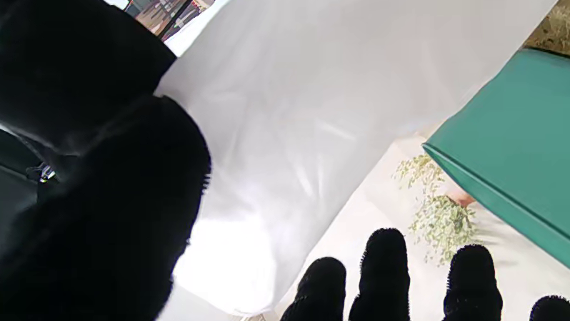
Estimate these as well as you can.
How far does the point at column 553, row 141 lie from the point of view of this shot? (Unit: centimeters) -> 30.0 centimeters
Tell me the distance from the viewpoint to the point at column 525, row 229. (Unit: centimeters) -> 42.8 centimeters
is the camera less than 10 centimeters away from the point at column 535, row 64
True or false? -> False
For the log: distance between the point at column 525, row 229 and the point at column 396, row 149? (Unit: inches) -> 19.3 inches
